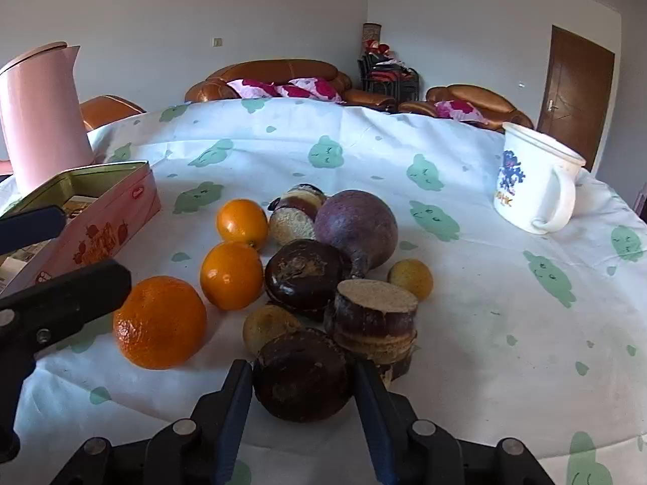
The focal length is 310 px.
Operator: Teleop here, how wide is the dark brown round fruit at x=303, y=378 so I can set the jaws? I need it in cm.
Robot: 3.7 cm
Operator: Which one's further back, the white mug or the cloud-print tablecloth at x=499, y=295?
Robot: the white mug
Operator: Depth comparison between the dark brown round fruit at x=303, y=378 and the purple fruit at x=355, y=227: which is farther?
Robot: the purple fruit
